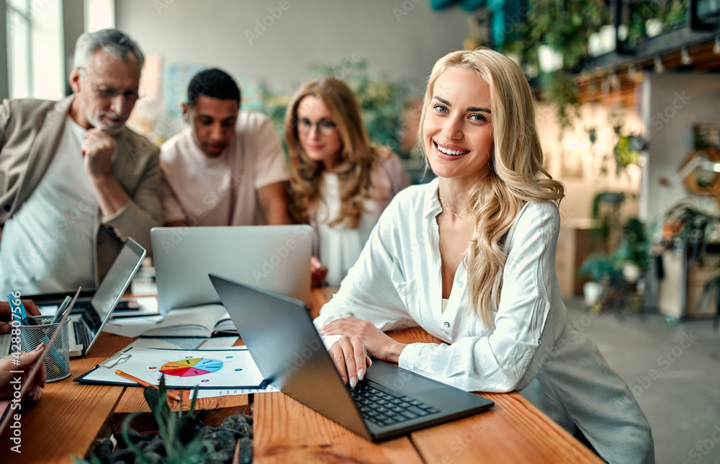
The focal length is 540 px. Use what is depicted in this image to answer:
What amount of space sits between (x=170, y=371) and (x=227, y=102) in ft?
4.26

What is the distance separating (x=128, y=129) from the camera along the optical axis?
6.75 feet

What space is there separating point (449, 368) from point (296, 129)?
1.74 m

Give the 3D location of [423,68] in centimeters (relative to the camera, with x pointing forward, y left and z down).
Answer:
(724, -85, -219)

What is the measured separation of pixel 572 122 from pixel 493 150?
16.1 ft

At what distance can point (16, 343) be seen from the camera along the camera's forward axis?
3.43 ft

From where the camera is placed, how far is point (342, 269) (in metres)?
2.46

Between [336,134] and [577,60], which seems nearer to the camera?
[336,134]

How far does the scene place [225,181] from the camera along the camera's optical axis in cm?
231

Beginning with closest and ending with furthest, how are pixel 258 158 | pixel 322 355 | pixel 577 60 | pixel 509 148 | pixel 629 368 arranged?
1. pixel 322 355
2. pixel 509 148
3. pixel 258 158
4. pixel 629 368
5. pixel 577 60

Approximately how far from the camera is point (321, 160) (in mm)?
2561

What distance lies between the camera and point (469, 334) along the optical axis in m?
1.29

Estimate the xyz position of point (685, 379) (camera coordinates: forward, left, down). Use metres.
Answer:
(3.63, -2.19, 0.99)

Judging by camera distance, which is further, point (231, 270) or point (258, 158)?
point (258, 158)

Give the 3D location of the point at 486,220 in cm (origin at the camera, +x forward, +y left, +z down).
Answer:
(129, -30, -3)

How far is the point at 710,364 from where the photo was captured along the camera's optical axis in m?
3.94

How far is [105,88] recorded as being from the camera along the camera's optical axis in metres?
1.82

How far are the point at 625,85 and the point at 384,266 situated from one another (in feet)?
19.1

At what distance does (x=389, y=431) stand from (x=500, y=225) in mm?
620

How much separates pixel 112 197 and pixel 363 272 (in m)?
0.95

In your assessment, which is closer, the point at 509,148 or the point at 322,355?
the point at 322,355

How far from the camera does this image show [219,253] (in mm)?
1555

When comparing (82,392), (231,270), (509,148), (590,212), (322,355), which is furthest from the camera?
(590,212)
